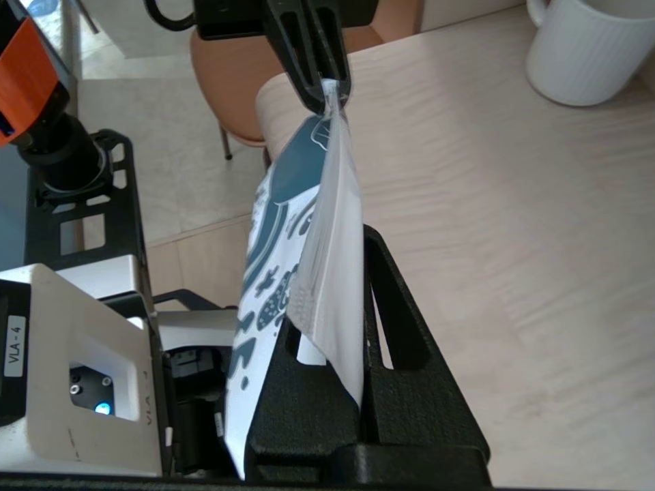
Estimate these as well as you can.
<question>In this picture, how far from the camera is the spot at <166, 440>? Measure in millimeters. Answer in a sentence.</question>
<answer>In this image, the depth of the spot at <166, 440> is roughly 478 mm.</answer>
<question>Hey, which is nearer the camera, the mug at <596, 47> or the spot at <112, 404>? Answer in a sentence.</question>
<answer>Between the mug at <596, 47> and the spot at <112, 404>, the one closer to the camera is the mug at <596, 47>.</answer>
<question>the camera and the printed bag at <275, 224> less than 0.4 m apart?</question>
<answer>Yep.</answer>
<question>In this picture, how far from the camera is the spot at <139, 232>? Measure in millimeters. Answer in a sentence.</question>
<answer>Seen from the camera, the spot at <139, 232> lies at a depth of 583 mm.</answer>
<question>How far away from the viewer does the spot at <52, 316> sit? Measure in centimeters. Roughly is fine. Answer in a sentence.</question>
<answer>From the lens, the spot at <52, 316> is about 31 cm away.</answer>
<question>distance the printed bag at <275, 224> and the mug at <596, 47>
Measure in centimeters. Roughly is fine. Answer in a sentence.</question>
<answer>The actual distance between the printed bag at <275, 224> and the mug at <596, 47> is close to 38 cm.</answer>
